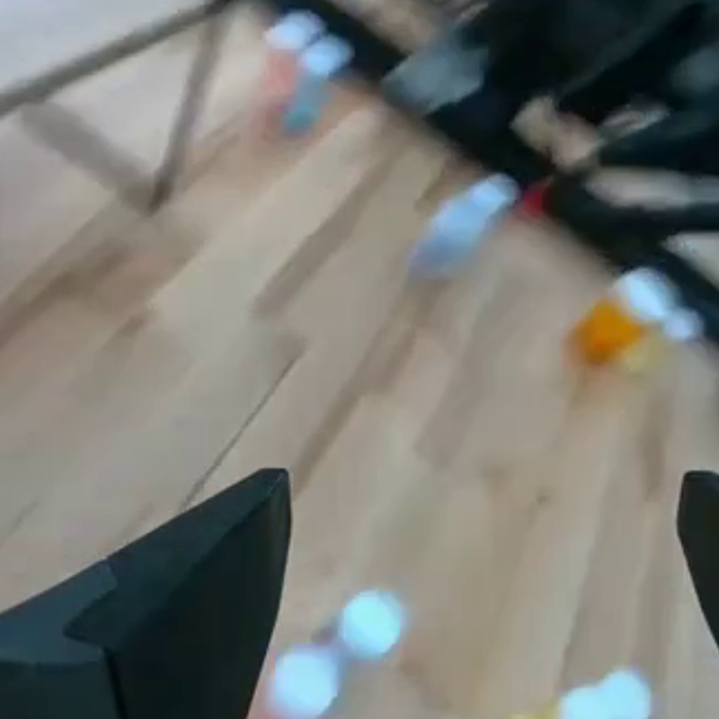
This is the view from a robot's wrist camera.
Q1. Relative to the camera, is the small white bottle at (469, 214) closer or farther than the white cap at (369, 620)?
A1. farther

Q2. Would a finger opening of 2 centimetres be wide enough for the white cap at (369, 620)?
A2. no

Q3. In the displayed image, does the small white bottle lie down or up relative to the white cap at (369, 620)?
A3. up

